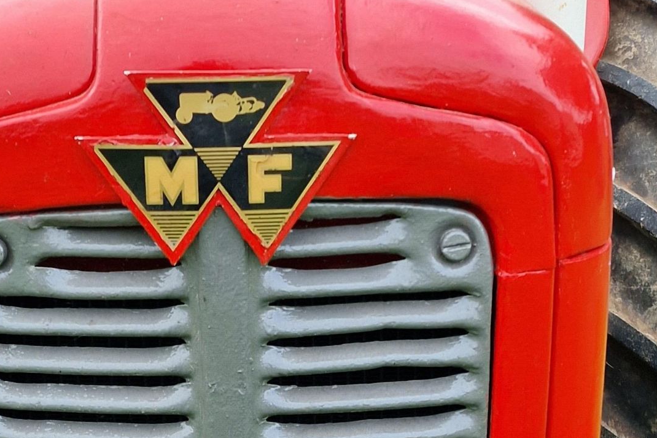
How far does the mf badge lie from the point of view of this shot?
1067 mm
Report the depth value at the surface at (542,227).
1128 mm
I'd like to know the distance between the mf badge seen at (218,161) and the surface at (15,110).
132 mm
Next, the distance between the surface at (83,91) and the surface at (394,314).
245 mm
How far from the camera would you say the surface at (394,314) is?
1125 mm
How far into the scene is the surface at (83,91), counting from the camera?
1066 mm
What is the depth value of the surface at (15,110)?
1077 mm
